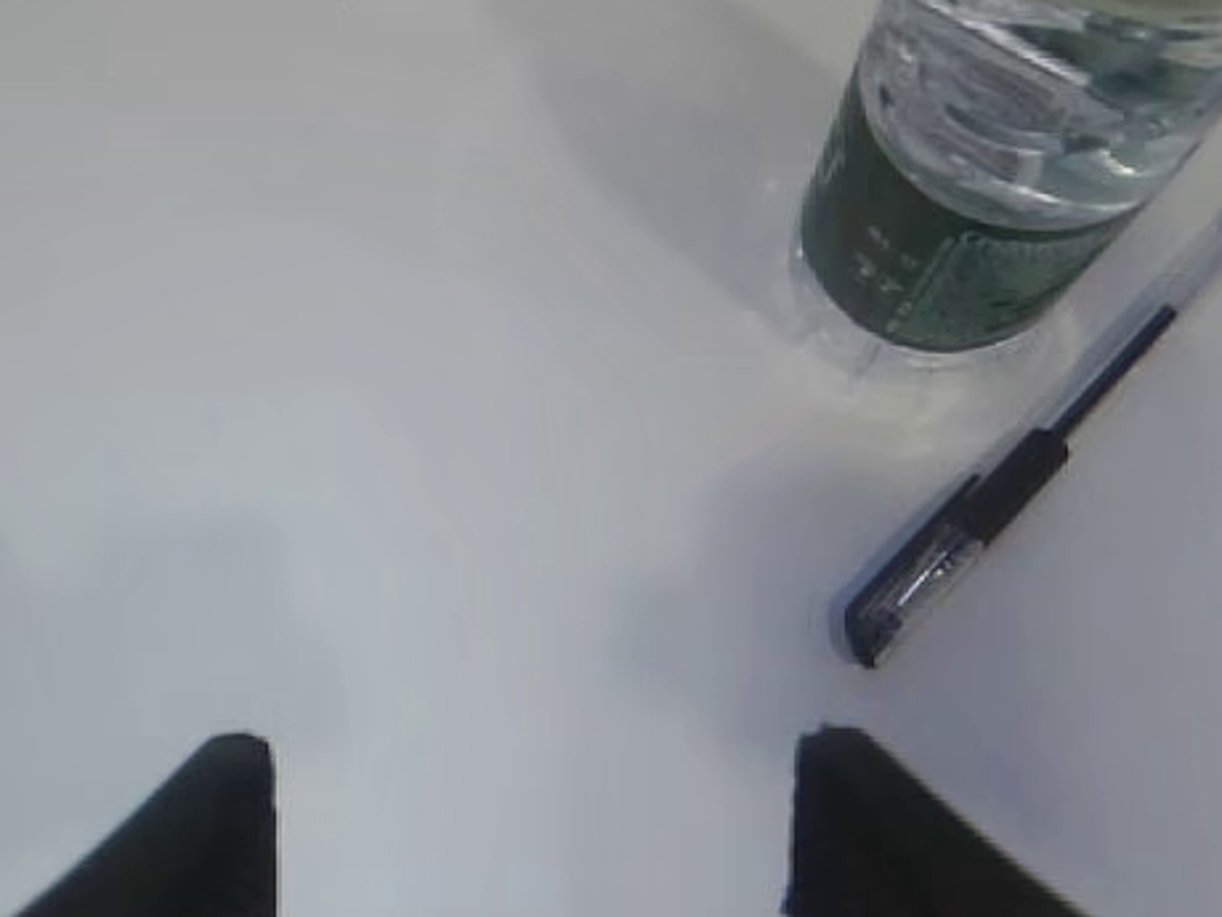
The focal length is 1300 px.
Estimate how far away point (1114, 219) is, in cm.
22.9
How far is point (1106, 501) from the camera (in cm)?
29.9
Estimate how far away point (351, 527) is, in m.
0.301
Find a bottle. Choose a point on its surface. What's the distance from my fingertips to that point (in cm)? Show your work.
Where the fingertips would meet: at (534, 824), depth ≈ 12.0 cm
Bottle: at (1040, 126), depth ≈ 20.7 cm
Ahead = object depth - fingertip depth = 20.7 - 12.0 = 8.7 cm
Right of the fingertips ≈ 8.1 cm
Down from the fingertips ≈ -8.7 cm
Straight-line distance = √(ahead² + right² + down²) = √(8.7² + 8.1² + (-8.7)²) = 14.7 cm
